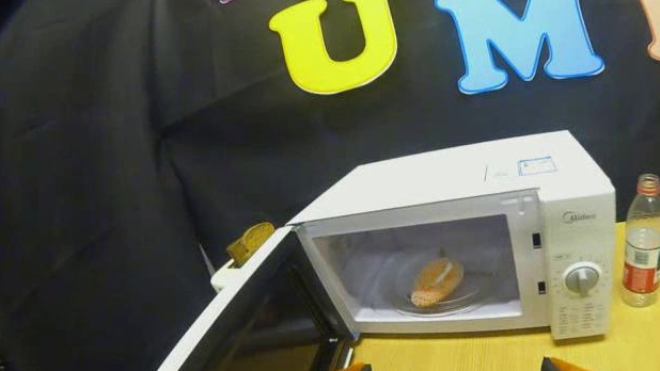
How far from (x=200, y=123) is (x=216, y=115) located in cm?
6.2

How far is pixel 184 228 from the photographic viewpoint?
0.985 m

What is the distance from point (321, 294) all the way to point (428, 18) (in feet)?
2.208

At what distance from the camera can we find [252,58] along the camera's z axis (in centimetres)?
86.5

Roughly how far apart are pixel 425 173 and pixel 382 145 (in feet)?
1.021

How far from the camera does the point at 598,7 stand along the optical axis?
48.5 cm

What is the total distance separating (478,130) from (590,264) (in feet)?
1.597

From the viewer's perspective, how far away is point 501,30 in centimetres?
60.7

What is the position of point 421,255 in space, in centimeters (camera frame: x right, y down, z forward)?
(17.0, 15.0, 61.4)

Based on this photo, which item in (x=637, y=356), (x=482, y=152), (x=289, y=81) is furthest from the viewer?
(x=289, y=81)

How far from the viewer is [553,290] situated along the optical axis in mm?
306

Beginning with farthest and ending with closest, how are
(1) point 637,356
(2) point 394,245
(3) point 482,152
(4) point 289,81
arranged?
(4) point 289,81 > (2) point 394,245 > (3) point 482,152 > (1) point 637,356

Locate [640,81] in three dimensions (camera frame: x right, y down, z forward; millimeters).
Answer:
(631, -300, 483)

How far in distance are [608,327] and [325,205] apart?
44.6 cm

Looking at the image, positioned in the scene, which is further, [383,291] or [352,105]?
[352,105]

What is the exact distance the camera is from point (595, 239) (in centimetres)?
26.4

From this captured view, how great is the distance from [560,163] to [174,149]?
3.265 feet

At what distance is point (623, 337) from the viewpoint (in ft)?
0.899

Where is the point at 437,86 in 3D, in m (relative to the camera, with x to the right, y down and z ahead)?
(0.222, -0.255, 0.706)

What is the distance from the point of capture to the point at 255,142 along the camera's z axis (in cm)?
94.1

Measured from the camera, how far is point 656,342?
0.759ft

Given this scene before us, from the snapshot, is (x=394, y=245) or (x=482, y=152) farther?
(x=394, y=245)

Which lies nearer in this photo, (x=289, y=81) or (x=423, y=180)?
(x=423, y=180)
